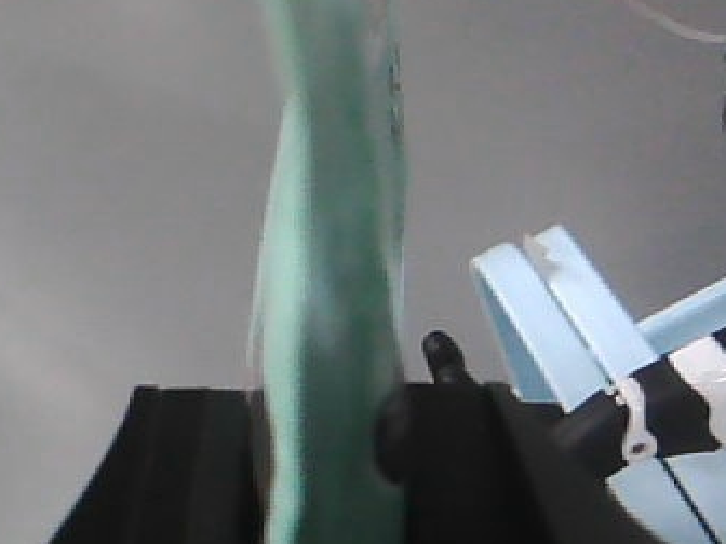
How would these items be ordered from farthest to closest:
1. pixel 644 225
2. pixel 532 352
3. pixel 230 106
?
pixel 230 106 → pixel 644 225 → pixel 532 352

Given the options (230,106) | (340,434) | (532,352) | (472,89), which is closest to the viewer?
(340,434)

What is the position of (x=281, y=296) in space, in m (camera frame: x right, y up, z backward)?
(-0.006, -0.002, -0.086)

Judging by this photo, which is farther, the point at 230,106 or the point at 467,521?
the point at 230,106

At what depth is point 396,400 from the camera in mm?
97

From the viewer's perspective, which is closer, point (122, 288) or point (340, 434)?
point (340, 434)

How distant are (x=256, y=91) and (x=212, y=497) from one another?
2.499 metres

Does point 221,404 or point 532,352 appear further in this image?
point 532,352

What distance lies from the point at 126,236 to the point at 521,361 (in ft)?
6.340

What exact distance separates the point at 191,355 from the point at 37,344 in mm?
413

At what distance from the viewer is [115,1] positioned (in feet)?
11.060

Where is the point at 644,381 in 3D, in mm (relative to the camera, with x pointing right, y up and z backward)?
(82, -31, -319)

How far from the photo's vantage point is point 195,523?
0.283ft

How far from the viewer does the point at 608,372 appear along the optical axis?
0.421m

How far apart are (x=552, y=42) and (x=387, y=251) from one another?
7.035ft

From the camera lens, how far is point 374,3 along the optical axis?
8.6 centimetres

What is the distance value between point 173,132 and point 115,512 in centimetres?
253.5

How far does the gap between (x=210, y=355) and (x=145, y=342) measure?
174 millimetres

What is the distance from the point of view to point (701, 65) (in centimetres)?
189.8

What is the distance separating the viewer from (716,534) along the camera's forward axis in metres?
0.381

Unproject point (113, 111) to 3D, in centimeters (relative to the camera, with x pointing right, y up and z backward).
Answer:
(-66.3, 42.8, -278.4)

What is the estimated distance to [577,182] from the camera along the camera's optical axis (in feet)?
5.942

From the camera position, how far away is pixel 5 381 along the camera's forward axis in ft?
6.875
